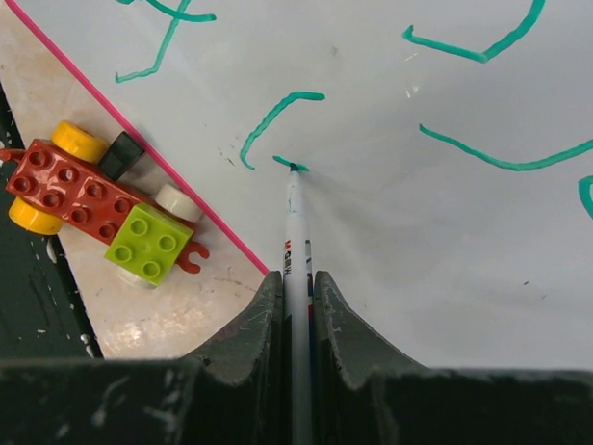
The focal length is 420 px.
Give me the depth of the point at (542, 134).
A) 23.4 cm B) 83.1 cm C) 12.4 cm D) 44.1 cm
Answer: C
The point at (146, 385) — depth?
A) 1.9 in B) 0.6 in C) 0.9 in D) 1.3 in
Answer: D
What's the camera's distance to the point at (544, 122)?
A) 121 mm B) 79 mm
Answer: A
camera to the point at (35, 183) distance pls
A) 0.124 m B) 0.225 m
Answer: B
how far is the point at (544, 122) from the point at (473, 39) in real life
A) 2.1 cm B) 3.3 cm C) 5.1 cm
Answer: B
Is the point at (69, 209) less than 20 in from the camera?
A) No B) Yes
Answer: B
